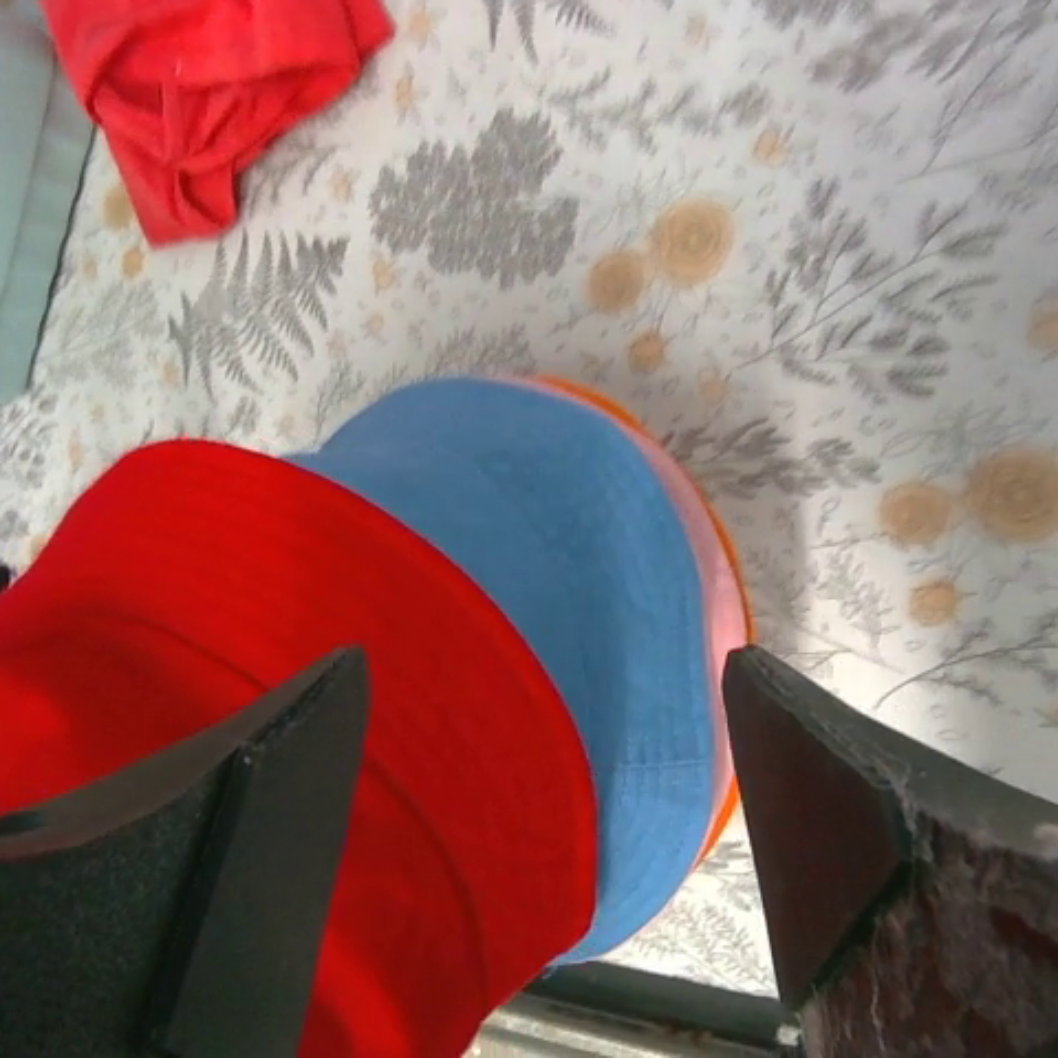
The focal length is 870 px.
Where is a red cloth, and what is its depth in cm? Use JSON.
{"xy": [186, 82], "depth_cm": 48.5}
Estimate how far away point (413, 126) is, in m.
0.468
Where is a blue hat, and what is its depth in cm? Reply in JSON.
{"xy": [514, 479], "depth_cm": 28.5}
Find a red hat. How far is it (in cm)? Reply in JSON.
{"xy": [212, 567], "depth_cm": 22.3}
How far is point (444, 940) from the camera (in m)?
0.209
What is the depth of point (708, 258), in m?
0.403
